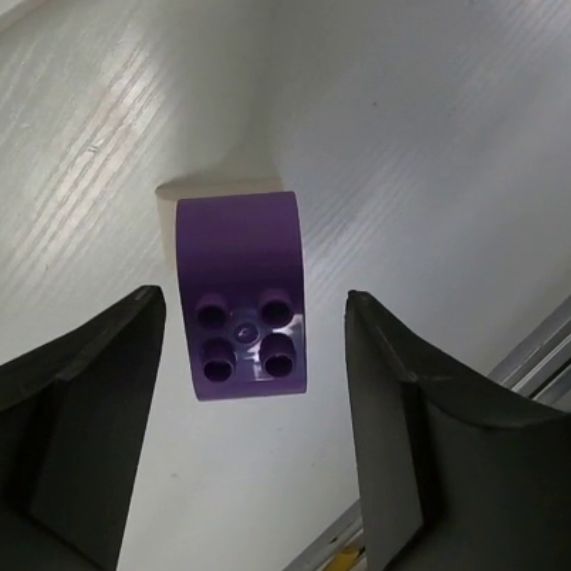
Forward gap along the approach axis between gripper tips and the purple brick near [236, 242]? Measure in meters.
0.006m.

